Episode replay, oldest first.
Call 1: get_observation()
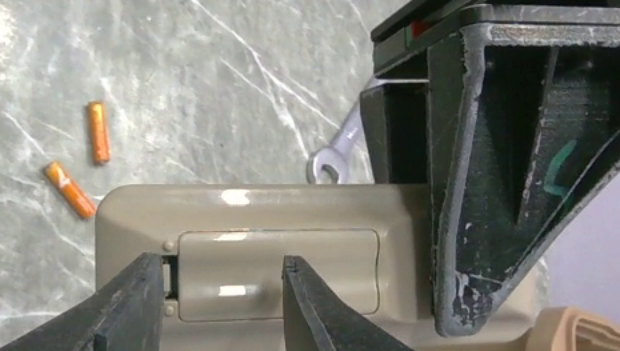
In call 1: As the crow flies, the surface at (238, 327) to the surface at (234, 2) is 403 mm.
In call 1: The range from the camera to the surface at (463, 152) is 153 mm.
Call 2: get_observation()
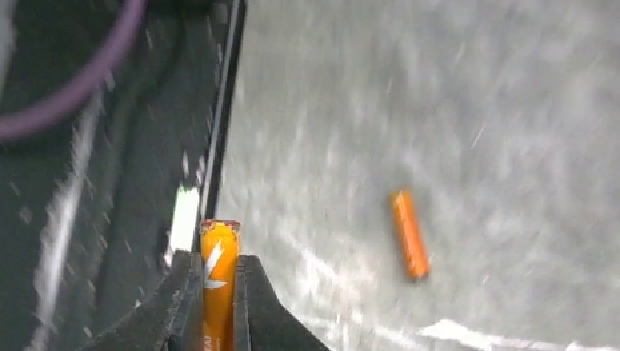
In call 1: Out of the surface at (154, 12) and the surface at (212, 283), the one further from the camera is the surface at (154, 12).
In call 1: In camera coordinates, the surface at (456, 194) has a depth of 156 mm.
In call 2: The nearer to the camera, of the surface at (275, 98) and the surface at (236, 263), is the surface at (236, 263).
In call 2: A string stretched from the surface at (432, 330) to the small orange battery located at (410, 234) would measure 45 mm.
